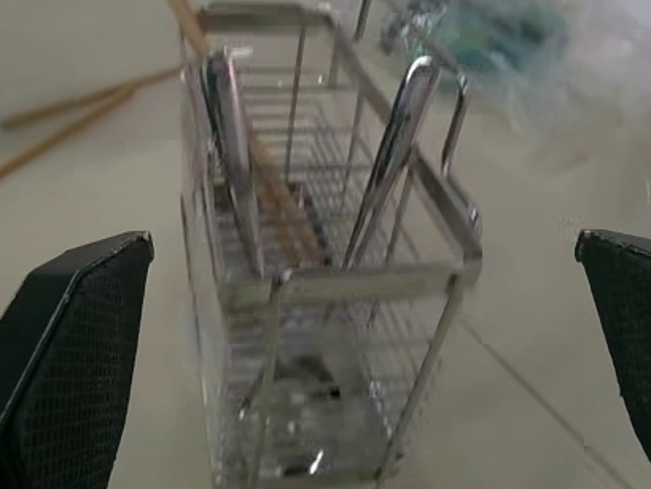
camera range gap the spot at (x=483, y=34) over the spot at (x=118, y=434): 49 centimeters
distance from camera to the spoon seen at (x=389, y=161): 23 centimeters
camera-to-spot at (x=333, y=281) distance: 18 centimeters
viewer distance to the spot at (x=134, y=258): 9 centimeters
depth reading for the spot at (x=11, y=402): 6 centimeters
distance camera to the spot at (x=53, y=419): 6 centimeters
dist the spot at (x=53, y=419) to the spoon seen at (x=389, y=161): 18 centimeters
